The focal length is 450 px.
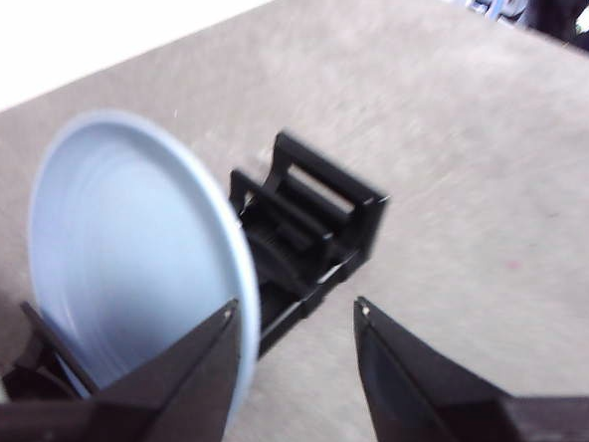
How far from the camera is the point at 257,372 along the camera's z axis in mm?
336

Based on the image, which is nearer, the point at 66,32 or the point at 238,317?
the point at 238,317

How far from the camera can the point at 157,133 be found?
0.23 metres

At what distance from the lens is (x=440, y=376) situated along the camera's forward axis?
0.09 metres

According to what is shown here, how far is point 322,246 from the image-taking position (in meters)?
0.34

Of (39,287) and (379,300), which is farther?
(379,300)

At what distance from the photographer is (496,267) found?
41.2cm

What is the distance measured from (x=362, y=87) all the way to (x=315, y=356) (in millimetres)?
384

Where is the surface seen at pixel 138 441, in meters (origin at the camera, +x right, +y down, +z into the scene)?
(-0.022, 0.032, 0.066)

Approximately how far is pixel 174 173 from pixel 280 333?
163 mm

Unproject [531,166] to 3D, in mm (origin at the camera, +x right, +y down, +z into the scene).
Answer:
(268, -61, 511)

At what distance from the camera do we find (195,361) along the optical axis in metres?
0.09

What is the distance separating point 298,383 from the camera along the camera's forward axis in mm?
333

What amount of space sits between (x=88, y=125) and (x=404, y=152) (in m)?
0.35

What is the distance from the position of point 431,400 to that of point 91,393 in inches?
9.12

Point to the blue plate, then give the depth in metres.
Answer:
(132, 251), 0.281 metres

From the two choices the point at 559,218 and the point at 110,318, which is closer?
the point at 110,318

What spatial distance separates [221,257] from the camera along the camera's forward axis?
237 mm
